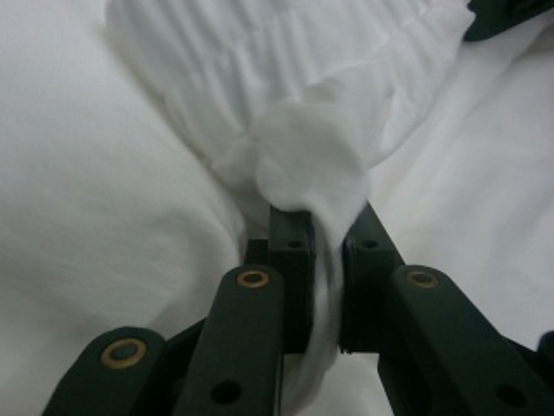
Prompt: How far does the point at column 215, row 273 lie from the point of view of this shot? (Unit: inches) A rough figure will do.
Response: 4 inches

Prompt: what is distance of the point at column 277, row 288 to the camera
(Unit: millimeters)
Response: 72 millimeters

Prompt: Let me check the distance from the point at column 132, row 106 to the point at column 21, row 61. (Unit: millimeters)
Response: 37 millimeters

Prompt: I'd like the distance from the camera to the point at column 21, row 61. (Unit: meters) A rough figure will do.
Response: 0.12 meters

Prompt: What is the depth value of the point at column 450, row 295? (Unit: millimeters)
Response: 67 millimeters

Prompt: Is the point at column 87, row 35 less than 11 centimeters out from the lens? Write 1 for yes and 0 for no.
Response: 0

